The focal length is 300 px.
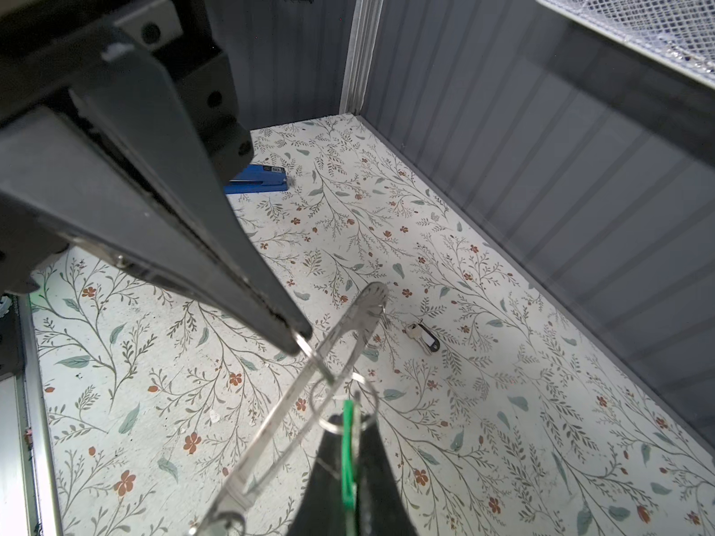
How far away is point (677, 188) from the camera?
413 mm

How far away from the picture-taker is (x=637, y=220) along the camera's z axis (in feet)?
1.505

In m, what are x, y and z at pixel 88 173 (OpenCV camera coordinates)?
(-0.061, -0.020, 0.067)

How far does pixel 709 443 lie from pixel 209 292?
73.5cm

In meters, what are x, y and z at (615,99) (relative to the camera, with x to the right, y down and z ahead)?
(0.367, -0.226, 0.429)

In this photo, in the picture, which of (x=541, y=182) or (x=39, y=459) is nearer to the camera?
(x=39, y=459)

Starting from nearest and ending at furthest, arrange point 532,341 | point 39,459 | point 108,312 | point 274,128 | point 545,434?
1. point 39,459
2. point 108,312
3. point 545,434
4. point 532,341
5. point 274,128

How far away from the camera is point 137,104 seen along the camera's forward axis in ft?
0.237

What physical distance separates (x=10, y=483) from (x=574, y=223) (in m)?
0.796

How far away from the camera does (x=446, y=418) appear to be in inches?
16.02

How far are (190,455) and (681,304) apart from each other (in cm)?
68.5

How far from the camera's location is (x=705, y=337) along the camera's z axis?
0.446m

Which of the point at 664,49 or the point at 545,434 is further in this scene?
the point at 545,434

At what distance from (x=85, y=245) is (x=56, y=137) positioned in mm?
38

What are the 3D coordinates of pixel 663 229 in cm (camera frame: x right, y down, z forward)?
(44.1, -5.2, 44.0)

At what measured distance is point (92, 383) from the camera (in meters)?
0.346

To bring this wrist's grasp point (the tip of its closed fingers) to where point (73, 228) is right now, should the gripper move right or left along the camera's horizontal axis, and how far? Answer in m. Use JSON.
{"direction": "left", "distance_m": 0.061}

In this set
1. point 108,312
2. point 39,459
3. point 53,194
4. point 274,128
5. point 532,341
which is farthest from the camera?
point 274,128

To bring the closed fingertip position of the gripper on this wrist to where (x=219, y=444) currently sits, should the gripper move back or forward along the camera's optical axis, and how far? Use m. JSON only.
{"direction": "forward", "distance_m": 0.244}

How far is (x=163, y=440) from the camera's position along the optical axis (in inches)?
13.01

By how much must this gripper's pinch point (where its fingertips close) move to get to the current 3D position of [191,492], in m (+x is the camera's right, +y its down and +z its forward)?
(-0.167, 0.167, 0.216)

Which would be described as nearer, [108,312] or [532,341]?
[108,312]

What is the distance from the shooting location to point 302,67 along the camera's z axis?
2.336ft

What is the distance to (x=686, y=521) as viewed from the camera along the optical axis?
39.7cm

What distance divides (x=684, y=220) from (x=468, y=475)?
43.4cm

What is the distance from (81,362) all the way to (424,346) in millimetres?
442

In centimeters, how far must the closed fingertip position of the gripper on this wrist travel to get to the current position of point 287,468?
30.3
